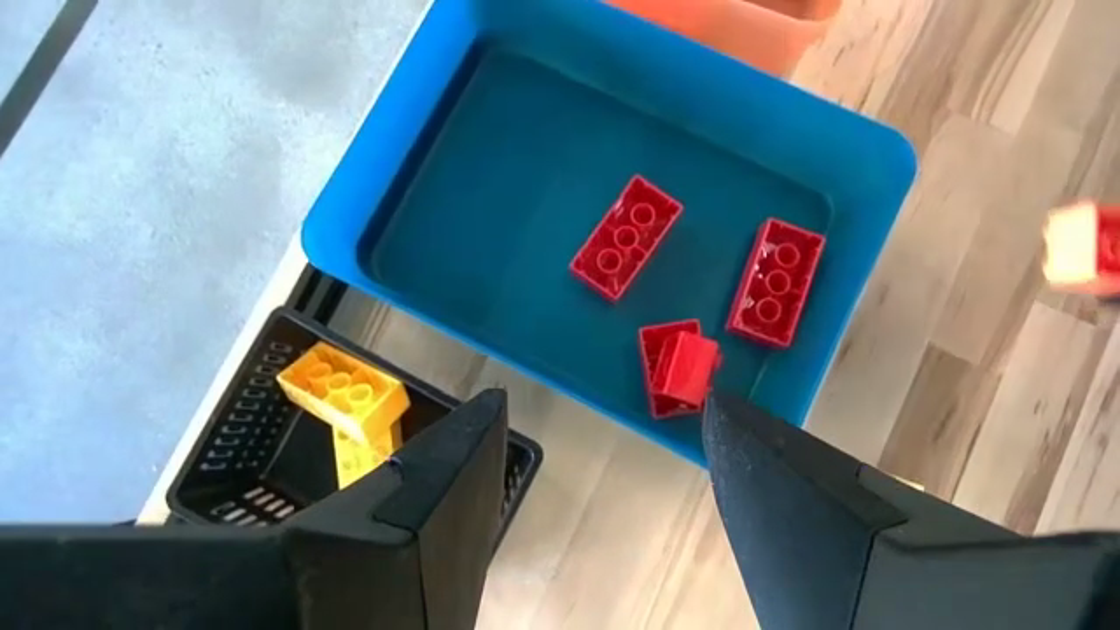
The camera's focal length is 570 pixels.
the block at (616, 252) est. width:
1.4 inches
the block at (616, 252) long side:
2.6 inches
